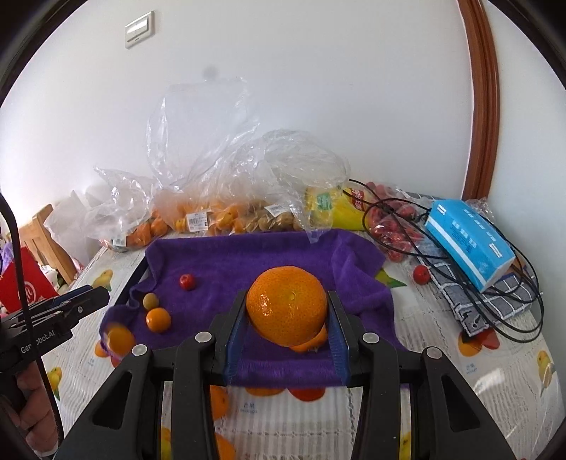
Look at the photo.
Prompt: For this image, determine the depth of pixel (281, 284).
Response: 0.101 metres

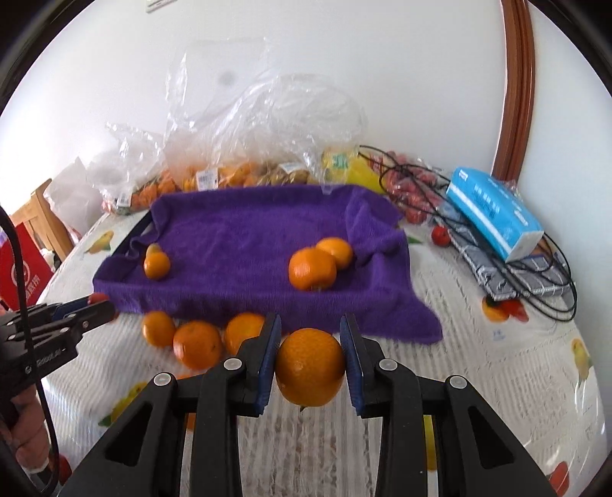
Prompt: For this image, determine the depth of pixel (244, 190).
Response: 0.336 metres

